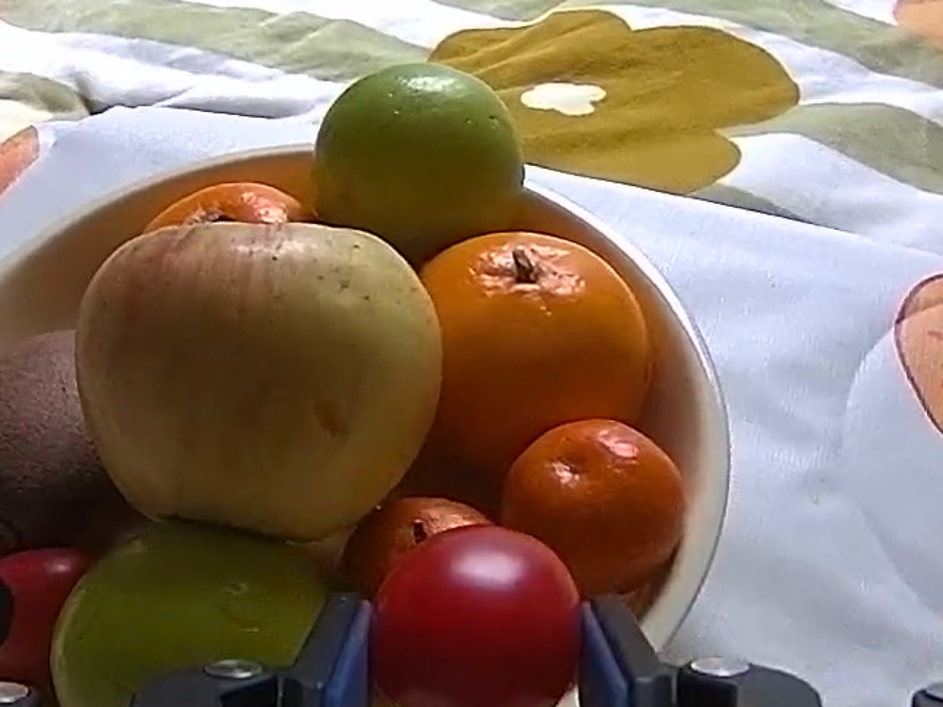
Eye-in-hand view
Between the green fruit at x=415, y=154 and the white bowl at x=26, y=300, the distance is 115 millimeters.
The span of the green fruit at x=415, y=154 from edge to edge is 51 millimeters.
In this image, the depth of the green fruit at x=415, y=154 is roughly 257 millimeters.
